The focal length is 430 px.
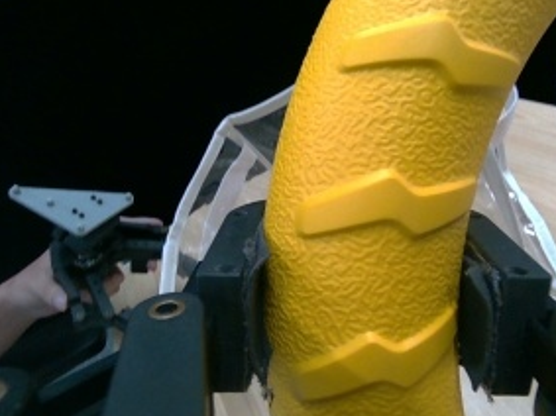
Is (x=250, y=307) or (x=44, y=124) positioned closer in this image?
(x=250, y=307)

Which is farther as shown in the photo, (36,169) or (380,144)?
(36,169)

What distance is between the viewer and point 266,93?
4.446 feet

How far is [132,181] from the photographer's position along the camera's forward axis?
130.2cm

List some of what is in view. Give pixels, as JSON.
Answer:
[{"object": "yellow textured ring", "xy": [393, 173]}]

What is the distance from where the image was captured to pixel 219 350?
78mm

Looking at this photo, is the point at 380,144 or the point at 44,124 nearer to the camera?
the point at 380,144

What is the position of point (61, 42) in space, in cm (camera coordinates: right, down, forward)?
(-52.7, -40.8, 109.8)

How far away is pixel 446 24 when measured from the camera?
65 mm

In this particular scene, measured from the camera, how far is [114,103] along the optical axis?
1203 millimetres

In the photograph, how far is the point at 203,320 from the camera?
2.73 inches

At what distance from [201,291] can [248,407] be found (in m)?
0.311

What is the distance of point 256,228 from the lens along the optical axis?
0.304 ft

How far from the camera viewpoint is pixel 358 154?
71mm

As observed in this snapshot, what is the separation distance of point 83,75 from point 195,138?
33.4cm

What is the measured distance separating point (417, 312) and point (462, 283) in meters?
0.014

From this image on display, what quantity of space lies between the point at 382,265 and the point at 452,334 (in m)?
0.023

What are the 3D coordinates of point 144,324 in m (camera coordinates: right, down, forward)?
(-0.021, 0.018, 0.069)
